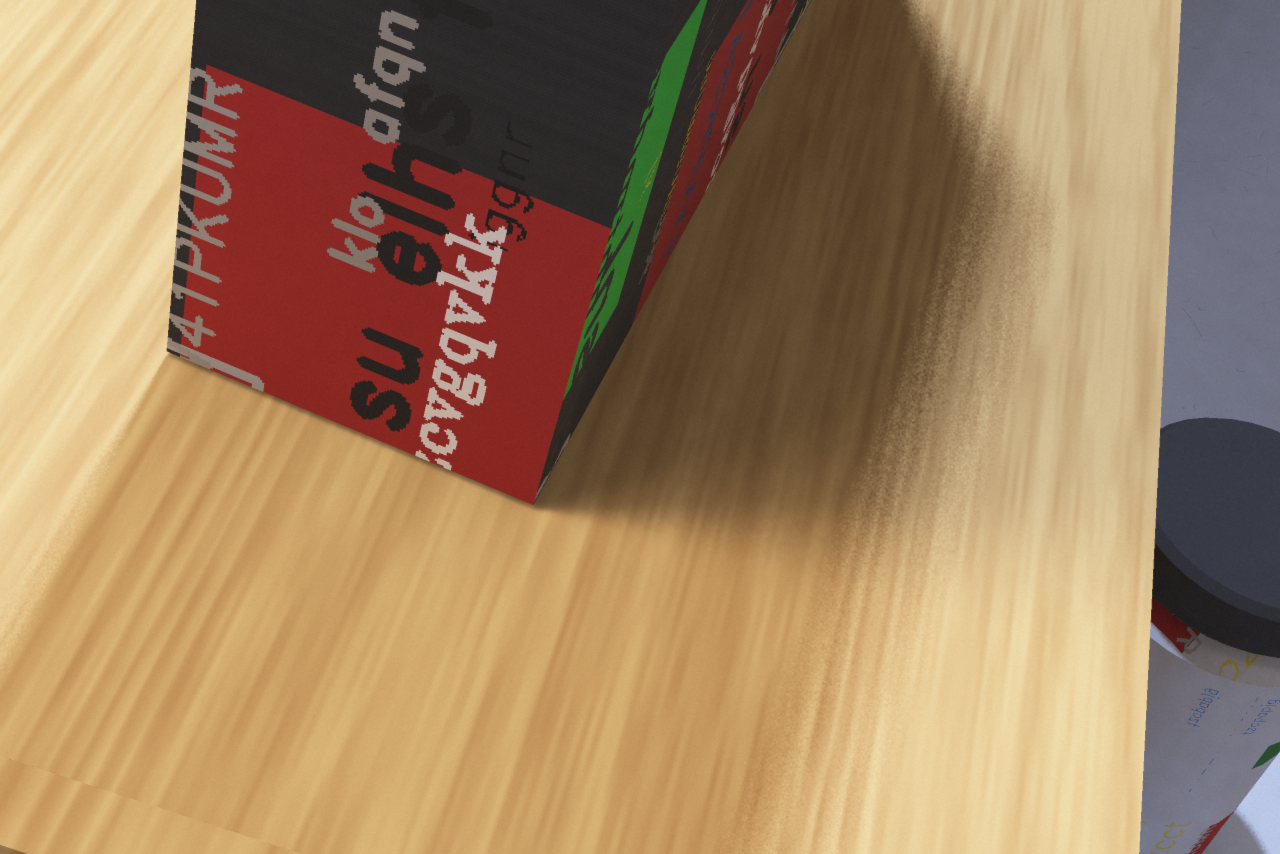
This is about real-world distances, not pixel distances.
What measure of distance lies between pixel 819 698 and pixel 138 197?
124 mm

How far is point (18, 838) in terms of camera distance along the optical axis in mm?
222

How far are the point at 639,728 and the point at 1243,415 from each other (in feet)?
5.342

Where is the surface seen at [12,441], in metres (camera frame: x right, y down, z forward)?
(-0.080, 0.002, 0.261)

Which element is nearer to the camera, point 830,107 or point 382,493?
point 382,493

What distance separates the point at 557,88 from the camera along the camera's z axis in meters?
0.228

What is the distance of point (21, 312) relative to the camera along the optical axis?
0.277 meters

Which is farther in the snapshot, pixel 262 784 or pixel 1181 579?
pixel 1181 579

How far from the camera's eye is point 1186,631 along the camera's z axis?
0.438 m

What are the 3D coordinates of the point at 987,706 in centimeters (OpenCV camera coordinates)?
(4.5, 3.7, 26.7)

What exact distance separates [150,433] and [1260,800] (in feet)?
1.188

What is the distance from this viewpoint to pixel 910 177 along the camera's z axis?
1.128 feet

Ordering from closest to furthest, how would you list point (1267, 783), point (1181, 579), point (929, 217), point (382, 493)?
point (382, 493) < point (929, 217) < point (1181, 579) < point (1267, 783)

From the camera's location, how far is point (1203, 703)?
44.3 cm

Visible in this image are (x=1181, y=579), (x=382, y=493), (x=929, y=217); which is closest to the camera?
(x=382, y=493)

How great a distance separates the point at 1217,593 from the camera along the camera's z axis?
42.7 cm

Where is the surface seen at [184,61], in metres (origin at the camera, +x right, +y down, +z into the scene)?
(-0.072, -0.058, 0.322)

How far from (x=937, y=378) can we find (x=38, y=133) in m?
0.139

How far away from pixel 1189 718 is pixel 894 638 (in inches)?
7.85

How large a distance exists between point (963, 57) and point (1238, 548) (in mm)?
132

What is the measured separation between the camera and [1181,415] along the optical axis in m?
1.771

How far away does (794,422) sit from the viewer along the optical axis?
0.971 feet
